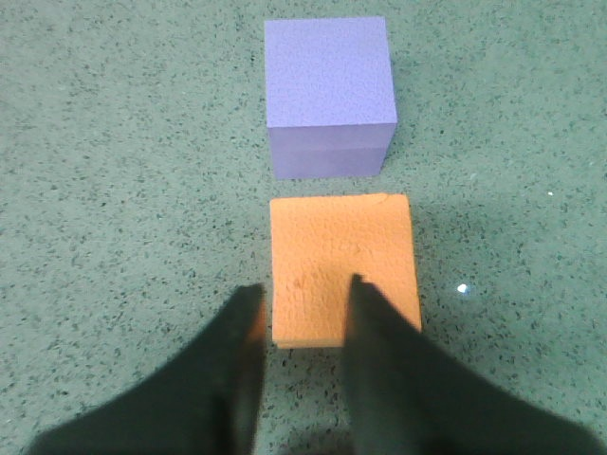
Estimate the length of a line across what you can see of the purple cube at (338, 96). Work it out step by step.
Actual span ~ 6.0 cm
Edge pixels: (267, 99), (394, 95)
Span in pixels = sqrt((394 - 267)**2 + (99 - 95)**2) = 127 px
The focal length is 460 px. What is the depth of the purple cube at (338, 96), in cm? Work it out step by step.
Depth = focal length * actual span / span in pixels = 460 * 6.0 / 127 = 21.7 cm
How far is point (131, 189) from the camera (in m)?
0.27
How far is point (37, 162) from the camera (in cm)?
27.4
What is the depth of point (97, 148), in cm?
27.7
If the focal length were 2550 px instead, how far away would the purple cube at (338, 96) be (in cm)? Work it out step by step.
Depth = focal length * actual span / span in pixels = 2550 * 6.0 / 127 = 120.5 cm
